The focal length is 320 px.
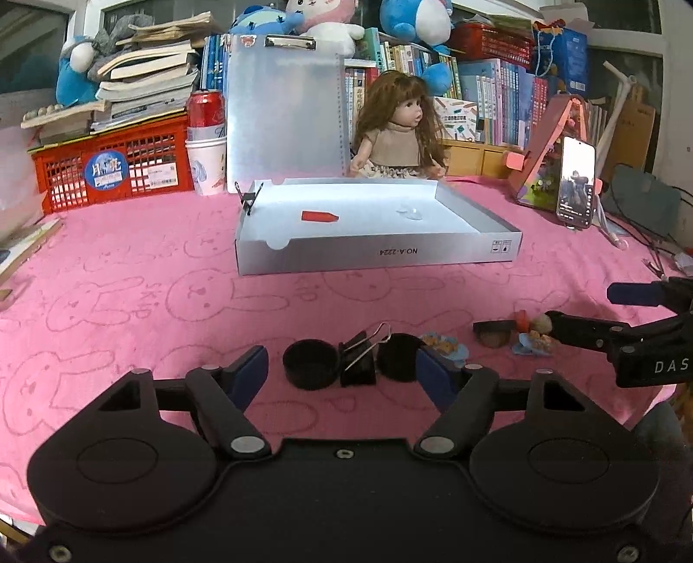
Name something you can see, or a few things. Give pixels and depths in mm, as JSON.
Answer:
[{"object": "clipboard", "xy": [284, 113], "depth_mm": 528}, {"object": "cup", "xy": [206, 143], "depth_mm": 469}, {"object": "black binder clip", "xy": [360, 362], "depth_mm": 186}, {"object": "shallow white box", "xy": [377, 256], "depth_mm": 299}, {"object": "phone", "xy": [574, 186], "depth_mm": 464}, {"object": "doll", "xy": [399, 134], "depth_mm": 559}]

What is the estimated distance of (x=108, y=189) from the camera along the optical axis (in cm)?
50.2

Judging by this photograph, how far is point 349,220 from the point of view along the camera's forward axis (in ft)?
1.348

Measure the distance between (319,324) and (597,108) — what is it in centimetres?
100.8

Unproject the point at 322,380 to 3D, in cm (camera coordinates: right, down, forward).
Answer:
(-1.3, 6.1, 17.8)

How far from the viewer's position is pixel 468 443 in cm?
6.0

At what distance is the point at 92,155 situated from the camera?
45.9 cm

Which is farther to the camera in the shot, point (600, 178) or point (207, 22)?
point (600, 178)

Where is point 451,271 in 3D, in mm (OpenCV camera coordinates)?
(106, -1, 308)

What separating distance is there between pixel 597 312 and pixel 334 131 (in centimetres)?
51.1

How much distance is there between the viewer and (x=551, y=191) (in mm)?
530

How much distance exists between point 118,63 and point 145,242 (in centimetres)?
38.5

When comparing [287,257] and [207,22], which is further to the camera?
[207,22]

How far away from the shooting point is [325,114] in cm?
55.1

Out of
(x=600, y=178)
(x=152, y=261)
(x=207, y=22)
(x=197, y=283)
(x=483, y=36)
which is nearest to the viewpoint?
(x=197, y=283)

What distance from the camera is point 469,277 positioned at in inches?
11.89

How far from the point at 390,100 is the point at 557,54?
0.617 m

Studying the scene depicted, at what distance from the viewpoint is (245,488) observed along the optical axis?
0.047 meters
